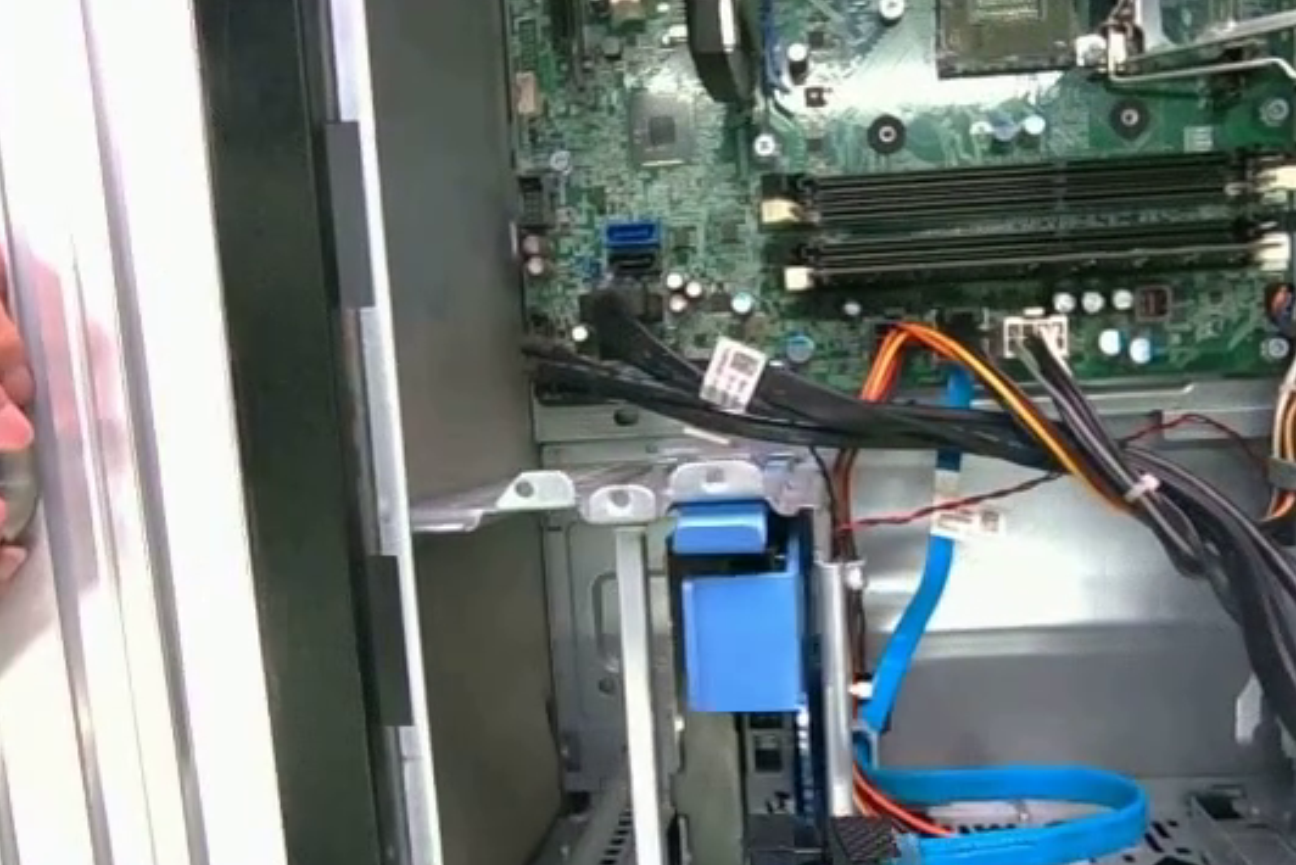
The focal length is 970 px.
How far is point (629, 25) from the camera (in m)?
0.309
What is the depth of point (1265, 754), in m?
0.332
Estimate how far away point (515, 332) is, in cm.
30.7
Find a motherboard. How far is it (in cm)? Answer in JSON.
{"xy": [817, 118], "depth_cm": 30.8}
